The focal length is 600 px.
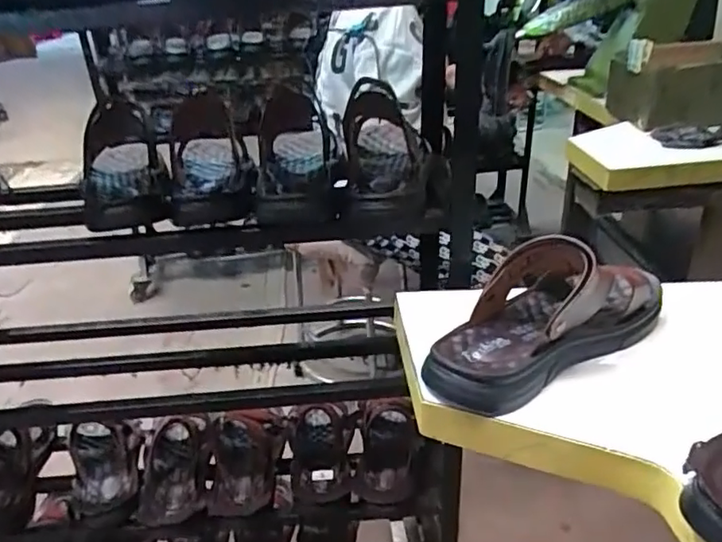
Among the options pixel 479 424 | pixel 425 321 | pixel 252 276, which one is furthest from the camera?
pixel 252 276

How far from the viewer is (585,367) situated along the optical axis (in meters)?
0.528

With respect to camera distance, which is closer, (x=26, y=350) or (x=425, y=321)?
(x=425, y=321)

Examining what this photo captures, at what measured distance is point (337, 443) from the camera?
93.0cm

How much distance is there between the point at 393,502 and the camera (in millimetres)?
828

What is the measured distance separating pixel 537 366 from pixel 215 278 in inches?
76.01

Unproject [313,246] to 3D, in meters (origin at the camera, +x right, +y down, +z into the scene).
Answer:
(-0.116, -0.056, 1.464)

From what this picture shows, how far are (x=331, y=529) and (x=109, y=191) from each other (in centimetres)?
71.5

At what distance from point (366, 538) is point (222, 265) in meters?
1.464

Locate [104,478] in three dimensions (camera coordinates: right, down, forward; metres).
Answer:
(-0.400, 0.325, 0.905)

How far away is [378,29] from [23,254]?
861mm

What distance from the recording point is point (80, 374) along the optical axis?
2.771 feet

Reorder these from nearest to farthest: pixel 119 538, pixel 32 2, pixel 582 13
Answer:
pixel 32 2 → pixel 119 538 → pixel 582 13

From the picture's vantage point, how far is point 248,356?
2.789 feet

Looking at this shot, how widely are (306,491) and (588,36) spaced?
1.553 m

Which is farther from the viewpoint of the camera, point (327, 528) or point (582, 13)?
point (582, 13)

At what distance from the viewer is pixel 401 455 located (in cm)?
91.0

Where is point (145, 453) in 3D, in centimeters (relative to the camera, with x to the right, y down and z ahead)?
(-35.2, 29.8, 94.9)

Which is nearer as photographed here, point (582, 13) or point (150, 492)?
point (150, 492)

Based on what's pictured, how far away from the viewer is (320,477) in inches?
34.74

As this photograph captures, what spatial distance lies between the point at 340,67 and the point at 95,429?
0.873 m

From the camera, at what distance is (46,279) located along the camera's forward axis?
2.058 meters

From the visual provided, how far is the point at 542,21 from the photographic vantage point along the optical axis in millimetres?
1444
